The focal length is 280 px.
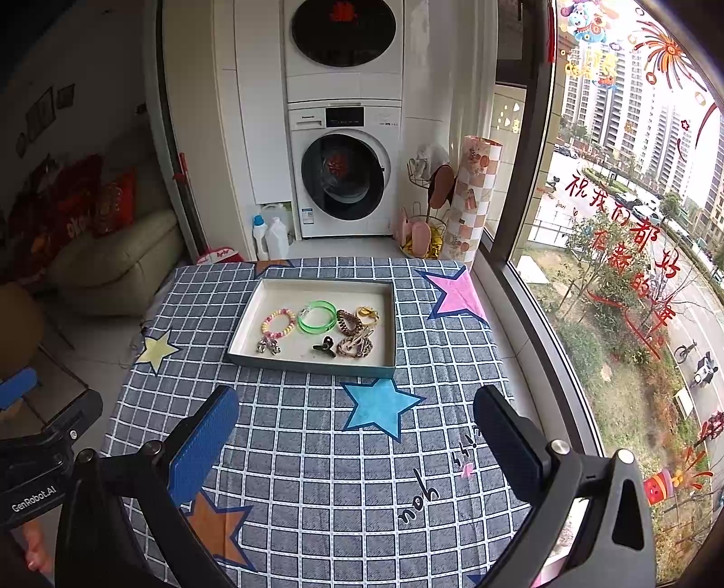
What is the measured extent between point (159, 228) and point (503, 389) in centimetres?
154.6

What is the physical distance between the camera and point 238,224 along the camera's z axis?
131.6 cm

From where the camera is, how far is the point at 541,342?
94.5cm

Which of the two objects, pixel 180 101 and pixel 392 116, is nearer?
pixel 180 101

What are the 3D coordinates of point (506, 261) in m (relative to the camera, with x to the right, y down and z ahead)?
(0.798, -0.247, 1.294)

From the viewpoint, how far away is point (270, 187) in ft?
4.901

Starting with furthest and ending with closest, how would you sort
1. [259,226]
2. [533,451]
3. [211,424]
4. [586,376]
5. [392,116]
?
[259,226]
[392,116]
[586,376]
[211,424]
[533,451]

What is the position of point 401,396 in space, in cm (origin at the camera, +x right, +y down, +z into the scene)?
(7.6, 14.3, 43.3)

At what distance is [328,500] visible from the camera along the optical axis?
0.316 metres

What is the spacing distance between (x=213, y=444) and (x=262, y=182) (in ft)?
5.480

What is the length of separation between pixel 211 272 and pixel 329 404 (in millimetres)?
481

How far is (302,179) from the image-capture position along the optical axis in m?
1.435

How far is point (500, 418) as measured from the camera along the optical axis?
8.4 cm

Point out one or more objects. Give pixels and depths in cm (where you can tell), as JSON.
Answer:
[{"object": "large window", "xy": [634, 272]}, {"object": "green bangle", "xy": [317, 317]}, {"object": "gold clip", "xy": [368, 312], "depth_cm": 54.9}, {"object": "black clip", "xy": [325, 346], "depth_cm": 48.4}, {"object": "shallow white tray", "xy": [317, 287], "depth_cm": 59.9}]

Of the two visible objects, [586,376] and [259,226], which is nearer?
[586,376]

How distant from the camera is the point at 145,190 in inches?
47.59

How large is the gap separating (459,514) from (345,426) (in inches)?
8.78

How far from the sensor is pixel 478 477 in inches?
12.86
